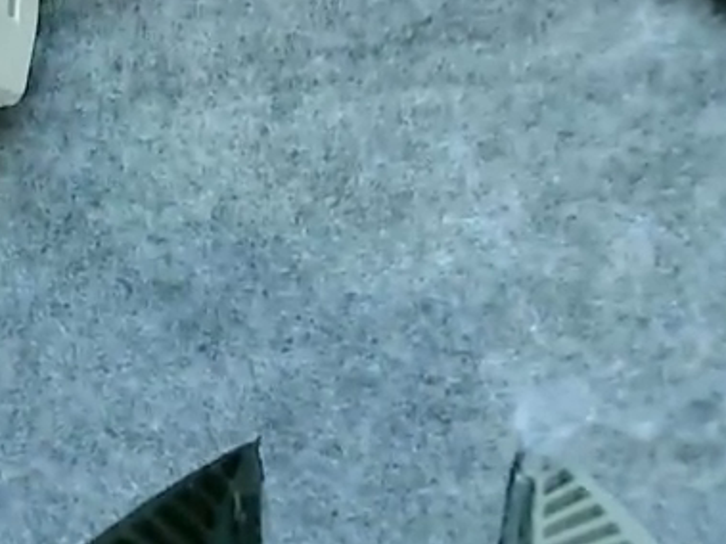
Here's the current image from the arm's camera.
Q1. Work out how far the spot at pixel (556, 309) is from the camera's viewpoint. In cm, please. Answer in JSON.
A1. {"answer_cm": 14.0}

Q2. Quick one: depth of the spot at pixel (112, 431)? In cm, please. Answer in JSON.
A2. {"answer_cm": 16.0}

Q3. How far from the camera would you say the spot at pixel (690, 211) is? In cm, please. Answer in JSON.
A3. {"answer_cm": 13.6}

